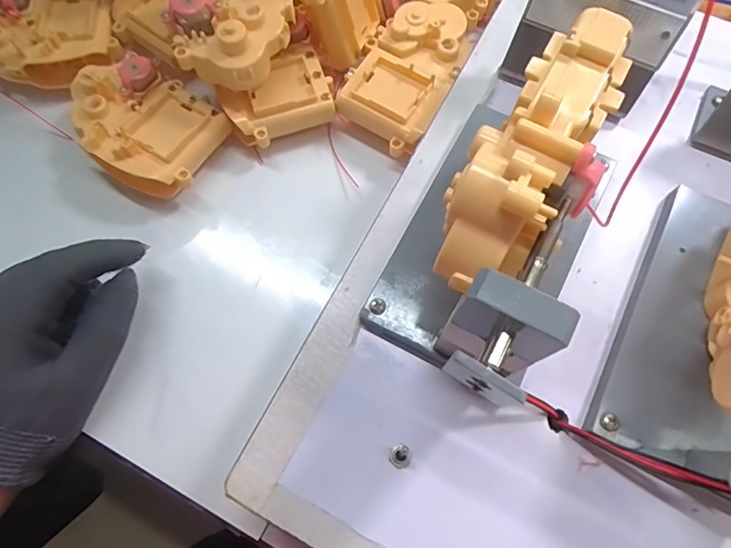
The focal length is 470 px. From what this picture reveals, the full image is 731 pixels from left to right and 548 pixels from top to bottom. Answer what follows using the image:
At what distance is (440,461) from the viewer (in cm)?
18.3

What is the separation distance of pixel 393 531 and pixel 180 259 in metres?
0.197

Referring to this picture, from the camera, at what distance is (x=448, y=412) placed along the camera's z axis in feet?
0.624

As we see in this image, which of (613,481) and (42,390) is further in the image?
(42,390)

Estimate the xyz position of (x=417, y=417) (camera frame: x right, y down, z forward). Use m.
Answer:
(0.021, 0.058, 0.190)

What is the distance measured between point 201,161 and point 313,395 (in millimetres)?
180

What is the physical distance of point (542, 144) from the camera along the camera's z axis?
0.446ft

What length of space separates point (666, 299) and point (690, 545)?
92 mm

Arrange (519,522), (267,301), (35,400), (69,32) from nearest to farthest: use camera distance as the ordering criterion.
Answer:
1. (519,522)
2. (35,400)
3. (267,301)
4. (69,32)

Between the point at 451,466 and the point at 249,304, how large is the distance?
15.4 cm

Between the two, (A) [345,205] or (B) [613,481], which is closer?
(B) [613,481]

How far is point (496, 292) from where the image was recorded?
0.409 ft

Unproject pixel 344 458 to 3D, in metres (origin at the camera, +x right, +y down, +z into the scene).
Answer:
(-0.008, 0.072, 0.185)

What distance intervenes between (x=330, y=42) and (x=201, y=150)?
10.7 centimetres

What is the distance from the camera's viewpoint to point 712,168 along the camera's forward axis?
22.5cm

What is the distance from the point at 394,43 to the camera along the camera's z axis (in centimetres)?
30.4

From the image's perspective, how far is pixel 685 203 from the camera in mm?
210

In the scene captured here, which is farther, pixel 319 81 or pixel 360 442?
pixel 319 81

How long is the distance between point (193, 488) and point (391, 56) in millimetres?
276

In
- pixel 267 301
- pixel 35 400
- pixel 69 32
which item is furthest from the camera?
pixel 69 32

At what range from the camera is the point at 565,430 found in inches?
7.38

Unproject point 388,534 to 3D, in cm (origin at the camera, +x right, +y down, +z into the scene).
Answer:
(0.8, 9.7, 17.6)

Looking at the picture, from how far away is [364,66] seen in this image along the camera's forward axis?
297mm
